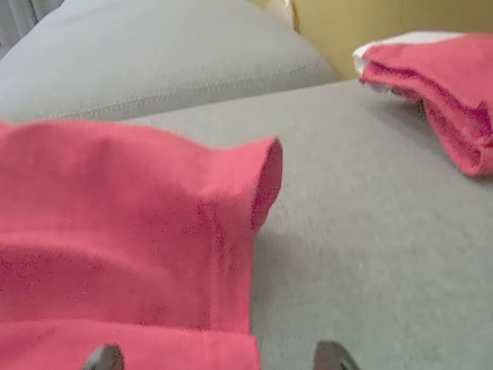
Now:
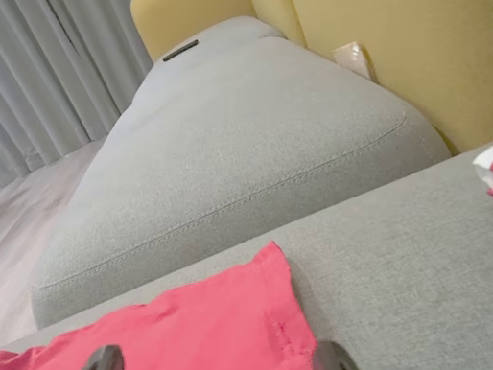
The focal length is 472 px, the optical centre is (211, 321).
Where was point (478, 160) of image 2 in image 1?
[356, 53]
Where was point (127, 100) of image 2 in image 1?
[50, 7]
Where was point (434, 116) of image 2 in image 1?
[338, 69]
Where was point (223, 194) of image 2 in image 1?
[152, 86]
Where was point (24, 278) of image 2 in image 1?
out of view
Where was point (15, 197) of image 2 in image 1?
out of view
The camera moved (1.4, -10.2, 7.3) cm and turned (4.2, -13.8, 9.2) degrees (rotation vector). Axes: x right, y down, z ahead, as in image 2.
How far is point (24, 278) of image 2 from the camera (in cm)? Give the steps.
In image 1: out of view, so can't triangulate
Estimated depth ~ 177.6 cm
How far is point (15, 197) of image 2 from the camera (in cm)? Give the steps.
In image 1: out of view, so can't triangulate
Estimated depth ~ 317.2 cm
